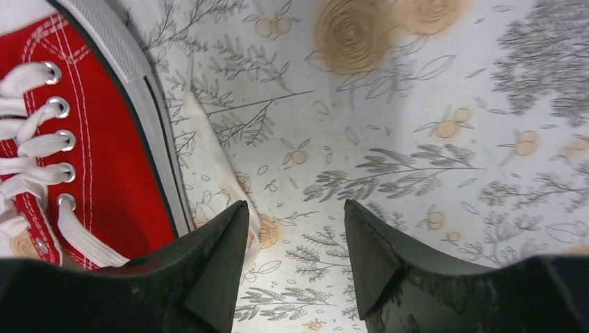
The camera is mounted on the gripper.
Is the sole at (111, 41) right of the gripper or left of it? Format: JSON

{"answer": "left"}

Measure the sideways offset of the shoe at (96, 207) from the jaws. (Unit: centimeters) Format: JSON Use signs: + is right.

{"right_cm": -10.3}

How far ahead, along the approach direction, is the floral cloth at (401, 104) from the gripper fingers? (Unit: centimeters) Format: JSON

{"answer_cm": 5.8}

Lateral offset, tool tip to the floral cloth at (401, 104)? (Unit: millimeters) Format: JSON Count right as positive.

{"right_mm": 61}

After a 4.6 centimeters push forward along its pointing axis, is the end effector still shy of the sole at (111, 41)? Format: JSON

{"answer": true}

